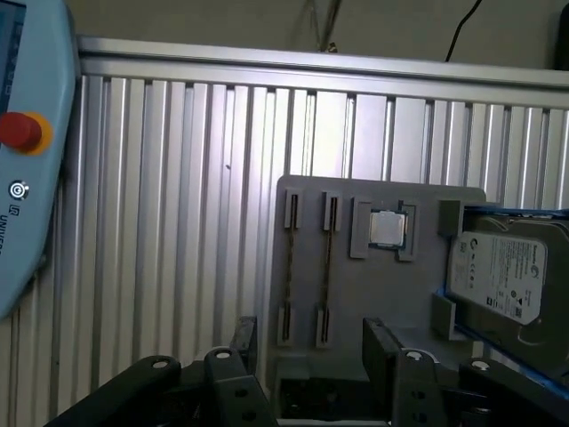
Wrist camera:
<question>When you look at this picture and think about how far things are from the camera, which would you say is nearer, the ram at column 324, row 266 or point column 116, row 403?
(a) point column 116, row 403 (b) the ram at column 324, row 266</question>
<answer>(a)</answer>
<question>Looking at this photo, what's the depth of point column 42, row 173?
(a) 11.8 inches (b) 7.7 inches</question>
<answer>(a)</answer>
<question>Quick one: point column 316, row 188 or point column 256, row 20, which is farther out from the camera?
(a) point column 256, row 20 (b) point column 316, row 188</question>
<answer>(a)</answer>
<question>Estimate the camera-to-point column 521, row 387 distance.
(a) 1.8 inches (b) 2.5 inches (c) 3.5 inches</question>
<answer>(c)</answer>
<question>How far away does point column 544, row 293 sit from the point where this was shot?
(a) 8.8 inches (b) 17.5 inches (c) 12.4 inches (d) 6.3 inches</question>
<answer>(a)</answer>
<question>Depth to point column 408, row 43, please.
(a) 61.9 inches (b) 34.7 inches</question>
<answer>(b)</answer>
